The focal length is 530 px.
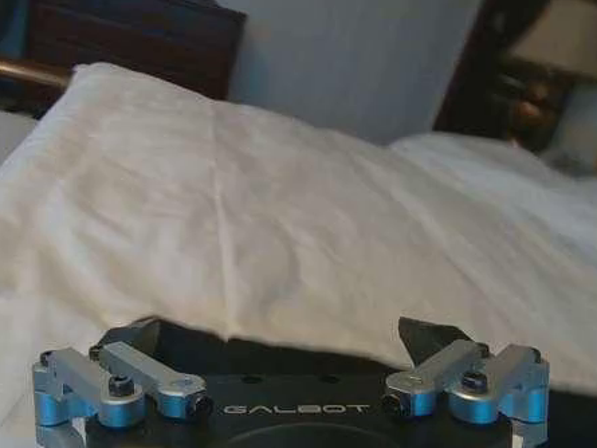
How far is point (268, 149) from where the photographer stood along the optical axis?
3.659ft

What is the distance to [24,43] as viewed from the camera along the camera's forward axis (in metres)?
2.696

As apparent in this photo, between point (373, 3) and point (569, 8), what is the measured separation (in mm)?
1405

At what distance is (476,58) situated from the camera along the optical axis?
11.973 ft

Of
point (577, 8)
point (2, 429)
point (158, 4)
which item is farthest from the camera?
point (158, 4)

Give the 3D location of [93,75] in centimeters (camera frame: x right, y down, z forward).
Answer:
(-54.0, -39.1, 134.5)

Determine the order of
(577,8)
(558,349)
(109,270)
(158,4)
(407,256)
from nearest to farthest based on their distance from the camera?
1. (109,270)
2. (558,349)
3. (407,256)
4. (577,8)
5. (158,4)

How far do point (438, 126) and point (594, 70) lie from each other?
57.01 inches

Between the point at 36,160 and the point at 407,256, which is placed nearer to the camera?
the point at 36,160

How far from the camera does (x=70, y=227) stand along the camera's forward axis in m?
0.539

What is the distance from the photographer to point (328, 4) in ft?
11.296

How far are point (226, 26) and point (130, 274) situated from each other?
2.671 m

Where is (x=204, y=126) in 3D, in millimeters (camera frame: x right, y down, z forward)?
(-197, -204, 1098)

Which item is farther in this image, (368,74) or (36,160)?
(368,74)

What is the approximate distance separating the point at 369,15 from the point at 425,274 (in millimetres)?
3156

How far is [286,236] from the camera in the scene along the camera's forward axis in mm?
699

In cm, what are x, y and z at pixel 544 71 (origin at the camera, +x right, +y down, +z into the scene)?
(114.1, -71.2, 255.0)

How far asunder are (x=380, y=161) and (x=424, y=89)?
2641 millimetres

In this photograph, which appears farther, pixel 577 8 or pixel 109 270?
pixel 577 8

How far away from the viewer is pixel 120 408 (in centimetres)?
12.9

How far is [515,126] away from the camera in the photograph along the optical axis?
8.621 ft

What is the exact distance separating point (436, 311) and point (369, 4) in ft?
10.704

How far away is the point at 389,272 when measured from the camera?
70.3 cm
